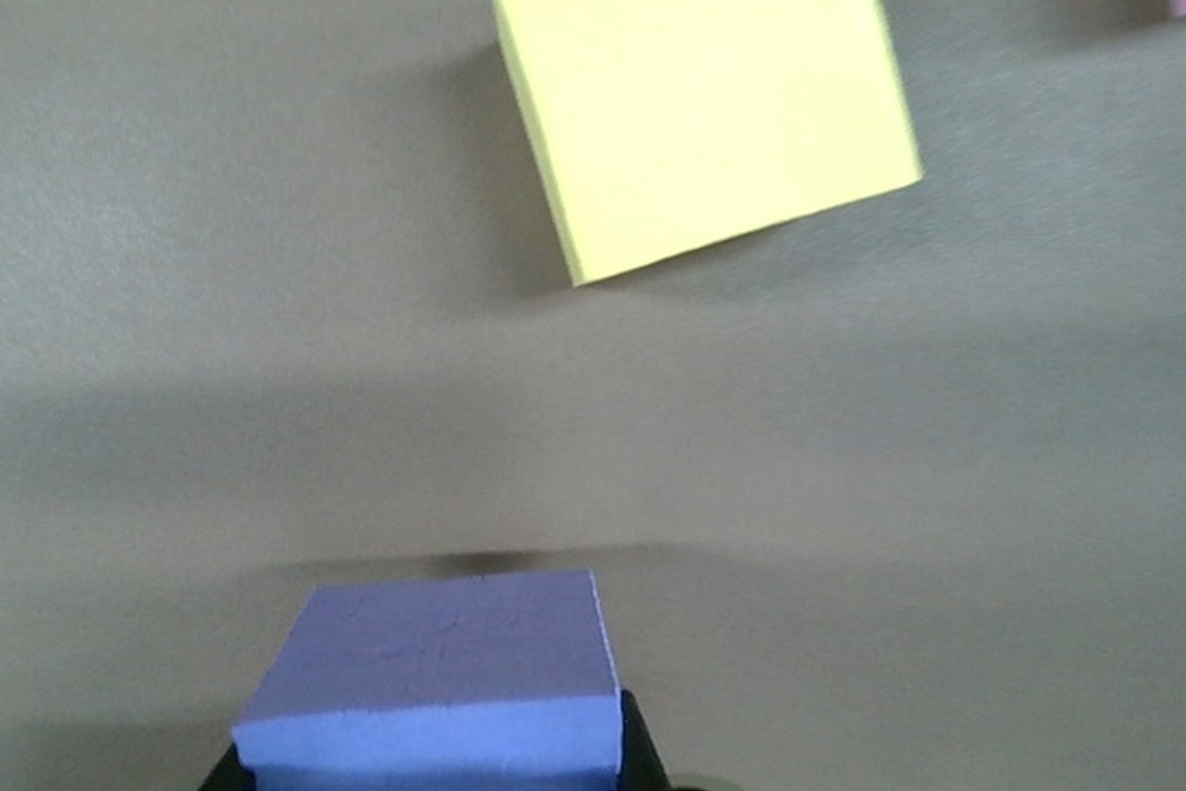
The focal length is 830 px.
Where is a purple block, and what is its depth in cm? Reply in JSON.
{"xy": [428, 734], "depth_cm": 12.0}
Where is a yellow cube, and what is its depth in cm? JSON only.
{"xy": [701, 56], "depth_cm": 14.1}
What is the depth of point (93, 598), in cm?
22.4
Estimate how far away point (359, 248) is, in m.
0.205
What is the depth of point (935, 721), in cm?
21.7
